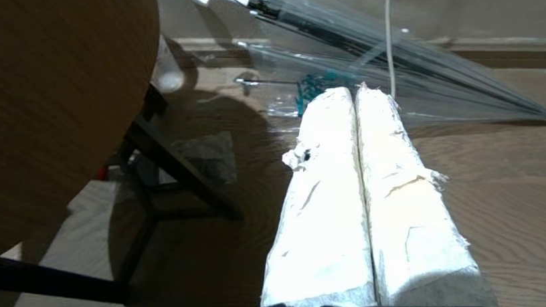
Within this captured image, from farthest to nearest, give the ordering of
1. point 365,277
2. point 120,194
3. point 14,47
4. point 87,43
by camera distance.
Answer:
point 120,194, point 87,43, point 14,47, point 365,277

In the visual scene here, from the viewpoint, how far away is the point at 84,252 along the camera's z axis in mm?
802

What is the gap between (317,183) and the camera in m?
0.09

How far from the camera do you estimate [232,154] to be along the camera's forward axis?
2.669ft

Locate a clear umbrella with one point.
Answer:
(393, 59)

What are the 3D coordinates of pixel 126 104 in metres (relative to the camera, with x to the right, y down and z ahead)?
(-0.111, -0.038, 0.339)

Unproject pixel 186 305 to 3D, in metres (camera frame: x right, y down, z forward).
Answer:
(-0.140, 0.249, 0.734)

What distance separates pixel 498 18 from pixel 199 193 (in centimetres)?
55.6

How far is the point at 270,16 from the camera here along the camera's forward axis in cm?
68.7

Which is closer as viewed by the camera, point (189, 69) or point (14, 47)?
point (14, 47)

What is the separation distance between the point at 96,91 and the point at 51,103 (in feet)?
0.11

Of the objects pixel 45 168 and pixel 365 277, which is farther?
pixel 45 168

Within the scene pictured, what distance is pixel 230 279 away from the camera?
2.408ft

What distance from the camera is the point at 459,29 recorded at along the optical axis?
712 mm

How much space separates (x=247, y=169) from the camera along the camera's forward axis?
79.8cm

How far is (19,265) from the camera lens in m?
0.49

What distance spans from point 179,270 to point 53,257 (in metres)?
0.24

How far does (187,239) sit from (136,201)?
124 mm
